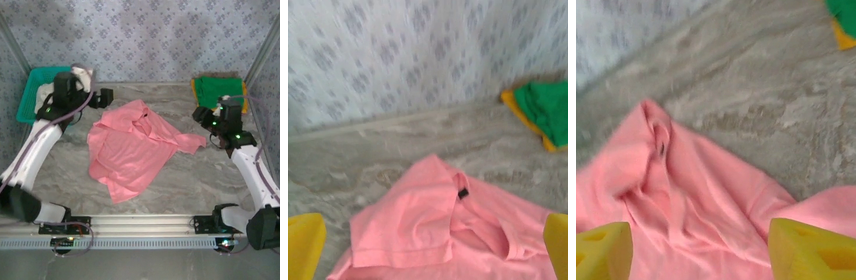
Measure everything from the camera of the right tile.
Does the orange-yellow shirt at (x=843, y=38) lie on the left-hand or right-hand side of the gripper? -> Right.
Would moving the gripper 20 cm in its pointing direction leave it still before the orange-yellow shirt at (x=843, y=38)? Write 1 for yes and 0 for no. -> 1
